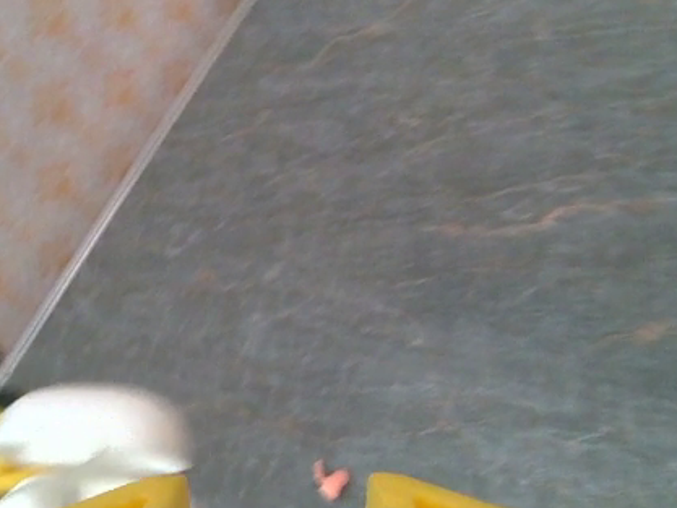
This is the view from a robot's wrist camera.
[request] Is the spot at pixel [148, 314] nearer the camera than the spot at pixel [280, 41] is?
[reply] Yes
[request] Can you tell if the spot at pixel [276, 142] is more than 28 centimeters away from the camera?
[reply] Yes
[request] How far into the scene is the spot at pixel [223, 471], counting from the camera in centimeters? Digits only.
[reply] 51.0
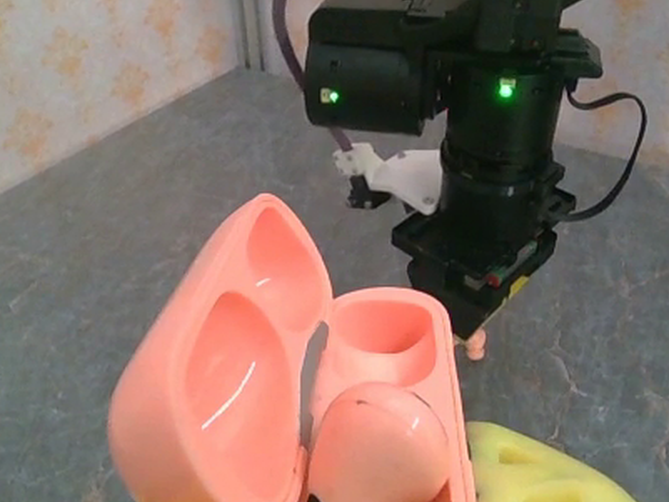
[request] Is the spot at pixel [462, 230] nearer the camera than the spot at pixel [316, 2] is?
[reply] Yes
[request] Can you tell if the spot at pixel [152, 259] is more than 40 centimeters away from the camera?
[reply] Yes
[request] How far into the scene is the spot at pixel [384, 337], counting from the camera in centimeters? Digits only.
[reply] 10.6
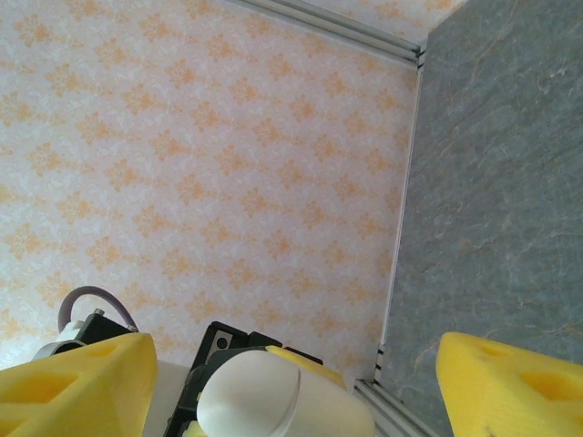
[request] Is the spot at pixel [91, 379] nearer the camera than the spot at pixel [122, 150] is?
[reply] Yes
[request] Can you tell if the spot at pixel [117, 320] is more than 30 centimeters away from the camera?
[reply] Yes
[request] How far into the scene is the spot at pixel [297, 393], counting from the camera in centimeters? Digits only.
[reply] 9.1
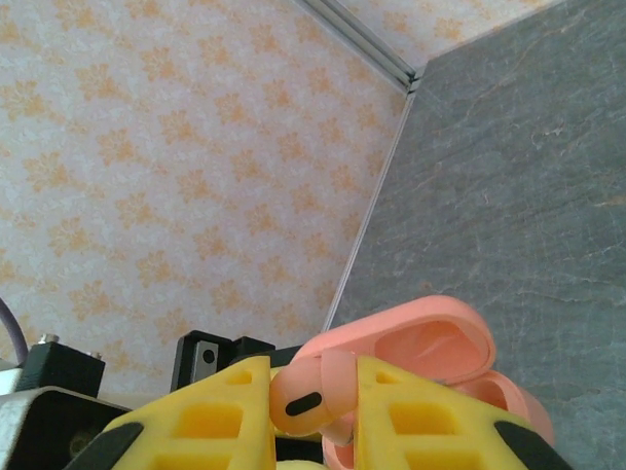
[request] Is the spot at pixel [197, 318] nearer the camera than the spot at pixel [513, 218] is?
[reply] No
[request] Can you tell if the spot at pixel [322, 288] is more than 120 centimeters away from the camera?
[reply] No
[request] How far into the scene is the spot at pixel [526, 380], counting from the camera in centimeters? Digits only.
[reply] 38.6
